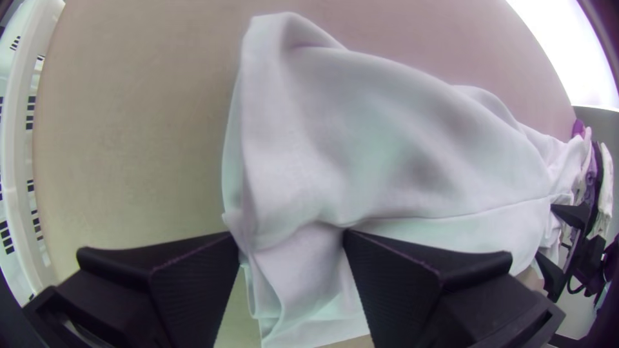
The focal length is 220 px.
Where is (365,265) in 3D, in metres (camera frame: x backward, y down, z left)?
(-0.084, 0.036, -0.030)

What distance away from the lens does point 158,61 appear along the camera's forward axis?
9.7 centimetres

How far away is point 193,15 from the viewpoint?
0.094m

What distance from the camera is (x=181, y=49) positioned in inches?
3.85

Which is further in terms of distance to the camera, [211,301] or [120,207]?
[120,207]

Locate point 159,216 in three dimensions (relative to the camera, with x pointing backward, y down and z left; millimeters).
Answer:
(-112, 22, 79)

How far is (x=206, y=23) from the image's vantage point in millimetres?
97

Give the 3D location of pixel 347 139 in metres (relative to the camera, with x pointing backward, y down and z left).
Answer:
(-0.104, -0.019, -0.026)

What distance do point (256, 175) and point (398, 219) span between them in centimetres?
8.1

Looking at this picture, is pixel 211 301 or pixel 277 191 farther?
pixel 277 191

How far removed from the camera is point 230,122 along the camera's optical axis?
0.351ft

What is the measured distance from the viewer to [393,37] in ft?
0.367

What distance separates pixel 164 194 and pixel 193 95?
5.8 cm

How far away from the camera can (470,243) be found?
0.117m

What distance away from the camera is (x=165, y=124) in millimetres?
104

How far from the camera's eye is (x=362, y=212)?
0.109 m

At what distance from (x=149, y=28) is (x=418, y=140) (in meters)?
0.170

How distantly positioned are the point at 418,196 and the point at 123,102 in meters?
0.179

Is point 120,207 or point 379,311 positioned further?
point 120,207

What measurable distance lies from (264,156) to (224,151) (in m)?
0.029

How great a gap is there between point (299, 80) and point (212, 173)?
0.212ft
